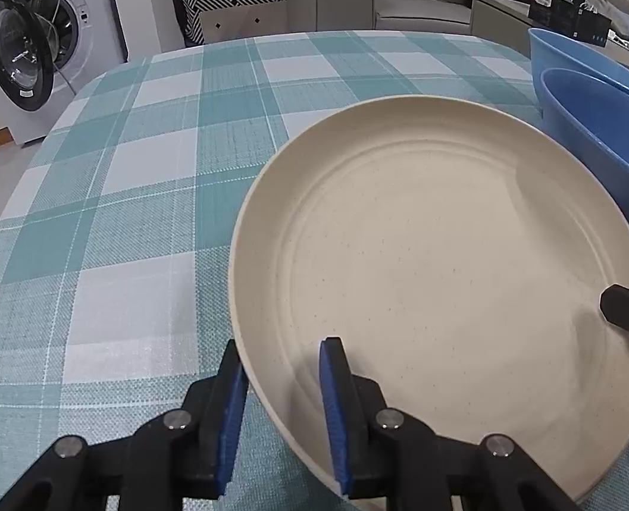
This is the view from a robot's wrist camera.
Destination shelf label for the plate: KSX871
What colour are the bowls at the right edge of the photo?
Blue
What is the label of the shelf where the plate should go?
The plate should go to the shelf labelled KSX871.
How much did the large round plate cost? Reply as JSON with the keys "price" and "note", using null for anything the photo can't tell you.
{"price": null, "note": "The photo can't tell what the plate cost."}
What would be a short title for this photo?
Gripper and plate at a table
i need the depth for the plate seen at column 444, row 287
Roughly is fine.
0.16 m
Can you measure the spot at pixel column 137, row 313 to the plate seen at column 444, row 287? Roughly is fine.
0.15 m
